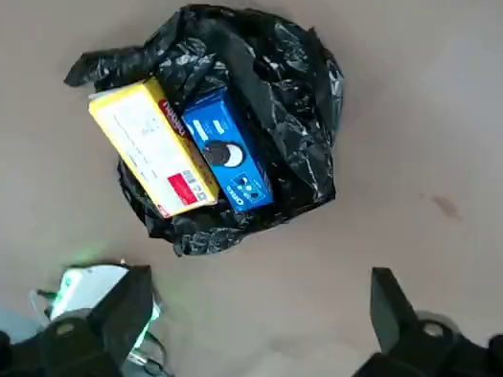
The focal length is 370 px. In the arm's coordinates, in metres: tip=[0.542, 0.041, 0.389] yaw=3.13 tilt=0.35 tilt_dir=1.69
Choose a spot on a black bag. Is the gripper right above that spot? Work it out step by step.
Black bag: pixel (282, 80)
Going straight down, the gripper lands at: (267, 76)
Error right in the image ≈ 0.016 m
Error up in the image ≈ -0.006 m
Image right, in the arm's axes = (cos(yaw), sin(yaw)) = (cos(3.13), sin(3.13)) = (-1.000, 0.012)
Image up, in the arm's axes = (-sin(yaw), cos(yaw)) = (-0.012, -1.000)
Move = error right × image right + error up × image up = 0.016 × (-1.000, 0.012) + (-0.006) × (-0.012, -1.000) = (-0.016, 0.006) m
New position = tip + move = (0.542, 0.041) + (-0.016, 0.006) = (0.526, 0.047) m
Length of the move = √((-0.016)² + 0.006²) = 0.017 m
Lined up (within 0.02 m)? 0.017 < 0.02, so yes
